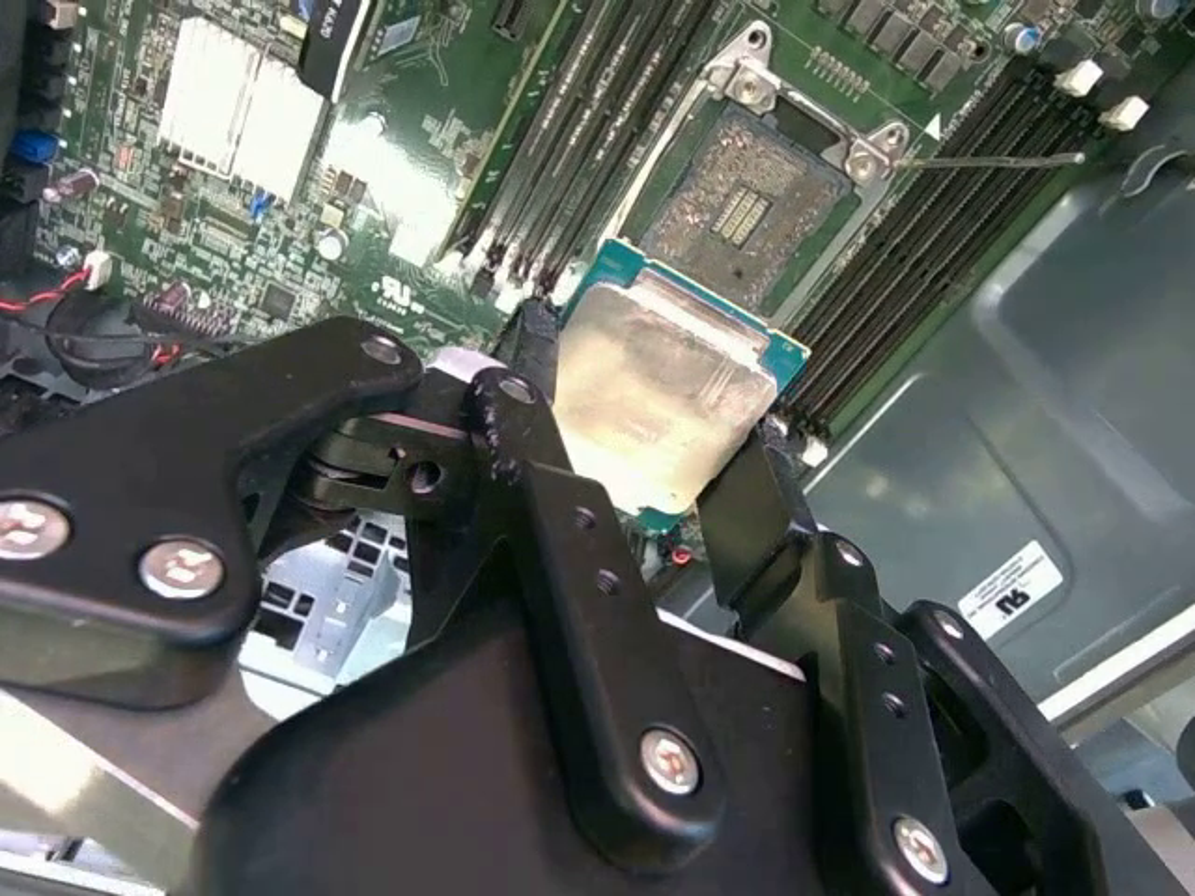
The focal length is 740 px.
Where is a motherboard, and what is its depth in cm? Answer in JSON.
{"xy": [413, 167], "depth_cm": 24.9}
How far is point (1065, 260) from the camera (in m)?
0.244
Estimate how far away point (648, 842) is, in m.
0.057
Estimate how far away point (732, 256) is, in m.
0.262
